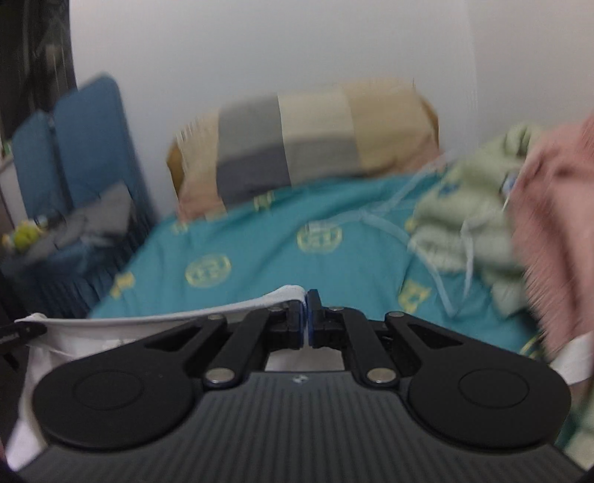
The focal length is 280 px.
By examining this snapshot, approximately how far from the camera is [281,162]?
0.621 metres

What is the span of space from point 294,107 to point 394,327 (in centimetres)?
68.4

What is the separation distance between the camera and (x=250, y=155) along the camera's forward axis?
63.8 centimetres

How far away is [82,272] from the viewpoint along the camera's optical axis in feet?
1.981

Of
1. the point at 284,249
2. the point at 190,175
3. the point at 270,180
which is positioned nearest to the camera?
the point at 284,249

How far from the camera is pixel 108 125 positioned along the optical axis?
802mm

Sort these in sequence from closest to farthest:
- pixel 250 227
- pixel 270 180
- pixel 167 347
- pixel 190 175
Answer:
pixel 167 347
pixel 250 227
pixel 270 180
pixel 190 175

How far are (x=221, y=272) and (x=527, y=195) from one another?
429 mm

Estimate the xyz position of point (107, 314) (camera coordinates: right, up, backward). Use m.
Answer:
(-0.322, -0.138, -0.356)

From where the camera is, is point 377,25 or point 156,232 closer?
point 156,232

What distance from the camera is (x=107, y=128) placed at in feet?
2.641

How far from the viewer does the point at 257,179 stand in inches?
24.09

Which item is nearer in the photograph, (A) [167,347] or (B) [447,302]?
(A) [167,347]

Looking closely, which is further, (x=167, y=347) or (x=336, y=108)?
(x=336, y=108)

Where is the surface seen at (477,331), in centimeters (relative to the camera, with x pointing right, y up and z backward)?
(19.9, -11.5, -25.3)

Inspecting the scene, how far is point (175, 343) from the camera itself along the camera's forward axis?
7.4cm

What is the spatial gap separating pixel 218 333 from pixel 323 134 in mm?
621

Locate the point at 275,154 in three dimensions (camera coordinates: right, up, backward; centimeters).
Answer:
(-6.4, 18.0, -63.0)

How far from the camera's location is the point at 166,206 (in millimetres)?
988

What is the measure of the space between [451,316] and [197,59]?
97.7cm

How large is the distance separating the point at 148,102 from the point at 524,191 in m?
1.079

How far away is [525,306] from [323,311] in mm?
274

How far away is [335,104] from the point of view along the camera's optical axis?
0.661 m
